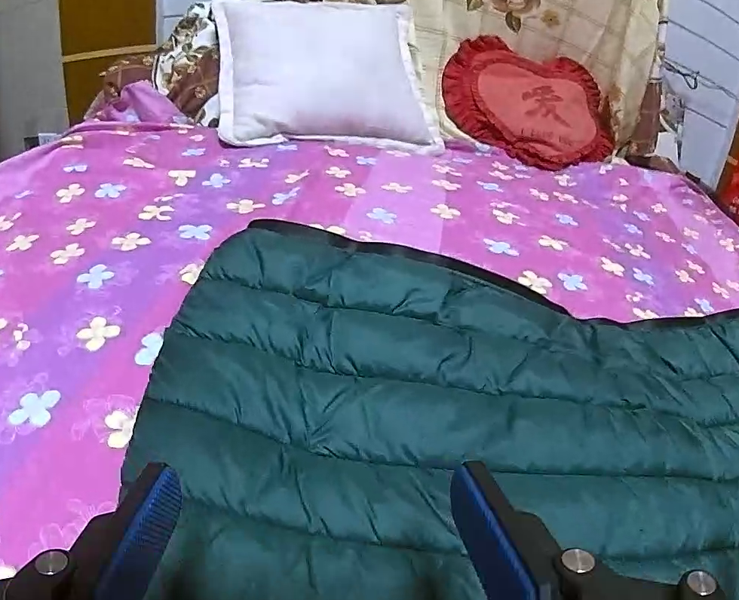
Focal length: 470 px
- Say how far the spot at pixel [41, 124] is from the spot at pixel [167, 433]. In mm, please. Answer in a sentence.
- A straight line from the spot at pixel [41, 124] to the spot at pixel [167, 433] would be 1581mm long.
- Report the point-to-point distance between the spot at pixel [461, 368] and the spot at pixel [557, 11]. In mm, please. Answer in a sentence.
- The direct distance between the spot at pixel [461, 368] and the spot at pixel [557, 11] works out to 1115mm.
- Is it the case that the spot at pixel [461, 368] is closer to the camera than the spot at pixel [167, 433]?
- No.
- Where along the depth axis is the spot at pixel [41, 124], counting from the camera? In mm, please. Answer in a sentence.
- The spot at pixel [41, 124] has a depth from the camera of 1195mm.
- Could you work out the distance between the spot at pixel [45, 538] and the spot at pixel [267, 381]? In mm, please. Answer in a sentence.
- Going straight from the spot at pixel [45, 538] to the spot at pixel [267, 381] covers 165mm.
- Which of the two, the spot at pixel [267, 381] or the spot at pixel [557, 11], is further from the camera? Answer in a sentence.
- Ranking the spot at pixel [267, 381] and the spot at pixel [557, 11] by depth, the farther comes out as the spot at pixel [557, 11].
- Estimate depth: the spot at pixel [362, 481]. In mm, please. Answer in a sentence.
- The spot at pixel [362, 481] is at a depth of 169mm.
